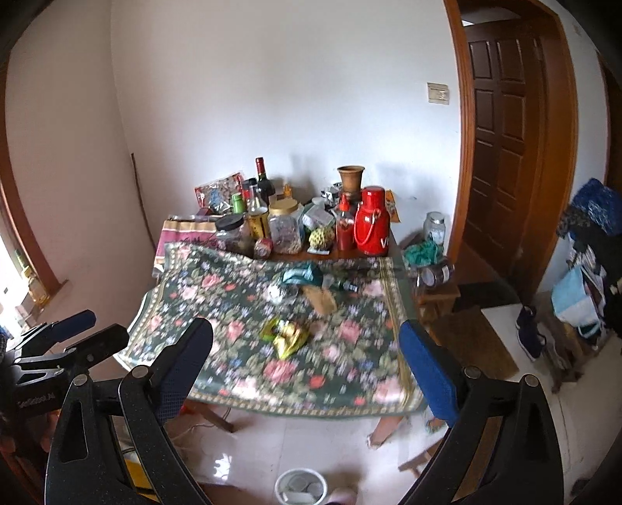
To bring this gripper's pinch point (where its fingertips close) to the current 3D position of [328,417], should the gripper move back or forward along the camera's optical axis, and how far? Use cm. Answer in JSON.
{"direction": "forward", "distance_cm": 27.9}

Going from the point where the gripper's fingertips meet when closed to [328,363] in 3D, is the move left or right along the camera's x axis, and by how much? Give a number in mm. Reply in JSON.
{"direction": "right", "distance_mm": 45}

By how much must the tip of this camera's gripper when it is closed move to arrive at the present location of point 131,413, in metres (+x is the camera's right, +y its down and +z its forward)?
(-0.052, 0.010, -0.084)

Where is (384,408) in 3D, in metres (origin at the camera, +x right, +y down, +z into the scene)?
(0.150, 0.282, 0.363)

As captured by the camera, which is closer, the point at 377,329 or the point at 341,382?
the point at 341,382

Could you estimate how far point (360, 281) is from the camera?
0.600 meters

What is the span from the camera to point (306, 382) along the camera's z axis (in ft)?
1.287

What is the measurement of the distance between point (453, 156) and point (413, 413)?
0.914 metres

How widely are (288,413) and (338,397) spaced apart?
13.8cm

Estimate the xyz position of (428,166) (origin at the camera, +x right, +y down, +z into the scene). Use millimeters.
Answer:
(499, -364, 823)

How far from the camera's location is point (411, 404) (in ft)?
1.128

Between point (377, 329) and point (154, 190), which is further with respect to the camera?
point (154, 190)

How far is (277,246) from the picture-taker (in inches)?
30.02

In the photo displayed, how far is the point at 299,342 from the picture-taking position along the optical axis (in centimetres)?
45.8

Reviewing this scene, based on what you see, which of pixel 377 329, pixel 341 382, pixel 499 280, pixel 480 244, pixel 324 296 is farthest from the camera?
pixel 480 244

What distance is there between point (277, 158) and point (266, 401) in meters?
0.836

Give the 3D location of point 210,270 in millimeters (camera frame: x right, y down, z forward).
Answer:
(-285, 43, 695)

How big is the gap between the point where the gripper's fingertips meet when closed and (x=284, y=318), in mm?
417

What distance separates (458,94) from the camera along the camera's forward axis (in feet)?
2.015

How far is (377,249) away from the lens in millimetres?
651

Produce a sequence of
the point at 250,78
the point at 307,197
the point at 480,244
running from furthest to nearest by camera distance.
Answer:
the point at 480,244, the point at 307,197, the point at 250,78

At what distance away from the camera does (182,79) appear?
704 millimetres

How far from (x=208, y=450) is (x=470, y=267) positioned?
6.947ft

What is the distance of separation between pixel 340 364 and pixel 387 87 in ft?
2.912

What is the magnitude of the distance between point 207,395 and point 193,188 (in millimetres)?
891

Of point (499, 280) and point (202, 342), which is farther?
point (499, 280)

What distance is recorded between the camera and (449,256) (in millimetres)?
1021
